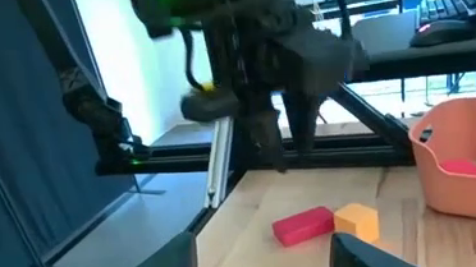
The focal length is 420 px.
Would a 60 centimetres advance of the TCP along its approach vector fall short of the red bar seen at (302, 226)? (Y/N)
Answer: N
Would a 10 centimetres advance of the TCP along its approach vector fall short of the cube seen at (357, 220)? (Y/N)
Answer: Y
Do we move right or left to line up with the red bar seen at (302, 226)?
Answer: right
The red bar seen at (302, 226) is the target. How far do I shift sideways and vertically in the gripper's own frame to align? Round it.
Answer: right 0.06 metres, down 0.13 metres
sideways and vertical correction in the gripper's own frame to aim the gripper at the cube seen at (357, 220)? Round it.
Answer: right 0.10 metres, down 0.11 metres
